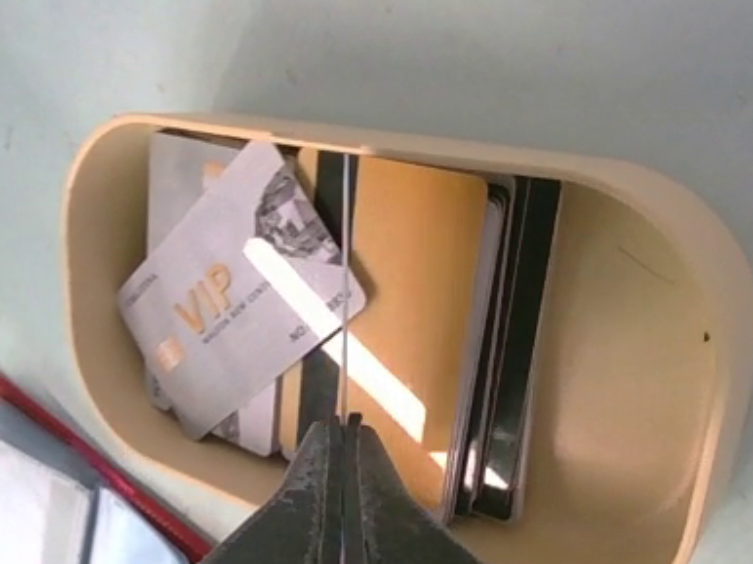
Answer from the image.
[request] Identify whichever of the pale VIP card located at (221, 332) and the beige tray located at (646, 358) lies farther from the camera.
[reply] the pale VIP card
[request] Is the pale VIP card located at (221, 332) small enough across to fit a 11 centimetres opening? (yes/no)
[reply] yes
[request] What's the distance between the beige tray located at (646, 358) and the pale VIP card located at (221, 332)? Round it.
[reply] 12 centimetres
